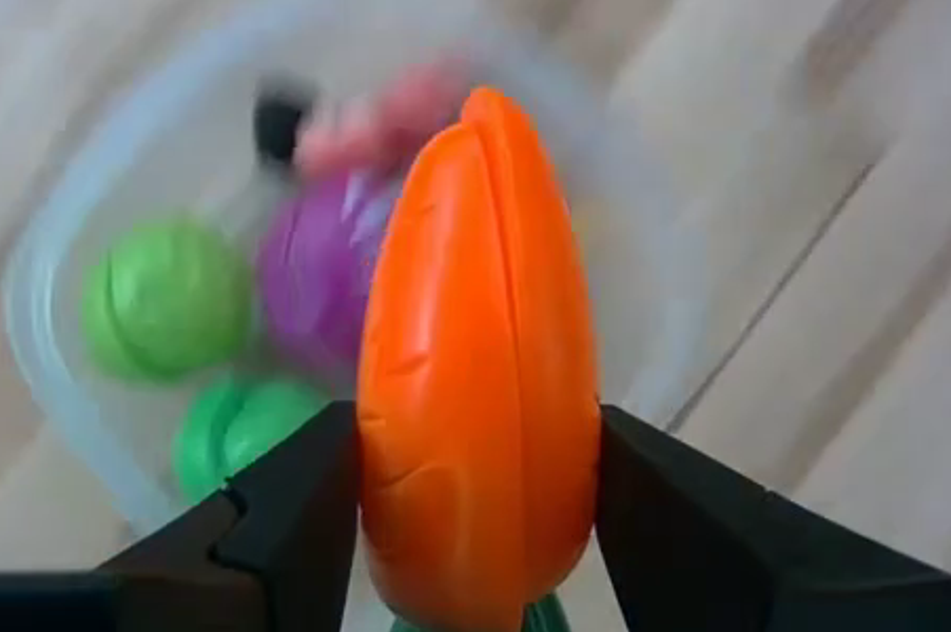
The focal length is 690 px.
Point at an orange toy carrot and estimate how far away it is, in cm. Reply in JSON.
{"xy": [475, 405], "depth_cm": 8.7}
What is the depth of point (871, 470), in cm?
23.3
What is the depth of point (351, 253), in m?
0.189
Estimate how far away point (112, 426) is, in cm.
24.0
